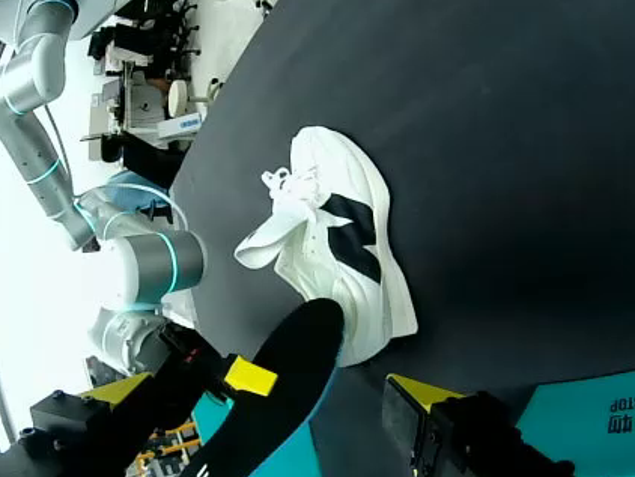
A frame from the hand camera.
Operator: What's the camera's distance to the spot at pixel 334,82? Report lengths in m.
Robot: 0.40m
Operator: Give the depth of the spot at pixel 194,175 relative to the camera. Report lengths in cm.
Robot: 88cm
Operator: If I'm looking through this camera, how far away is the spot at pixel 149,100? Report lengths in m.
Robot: 2.98m
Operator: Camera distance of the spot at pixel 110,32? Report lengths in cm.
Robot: 233cm
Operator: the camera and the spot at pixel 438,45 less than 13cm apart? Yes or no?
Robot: No
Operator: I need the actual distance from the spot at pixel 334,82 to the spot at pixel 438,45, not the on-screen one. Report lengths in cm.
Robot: 17cm
